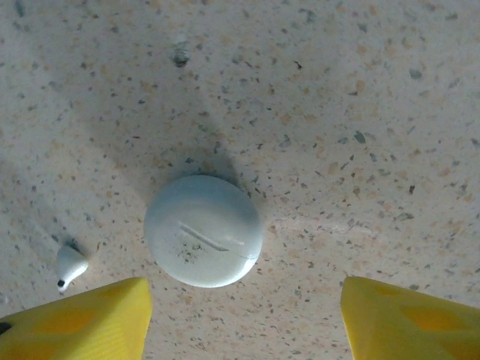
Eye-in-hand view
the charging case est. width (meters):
0.05
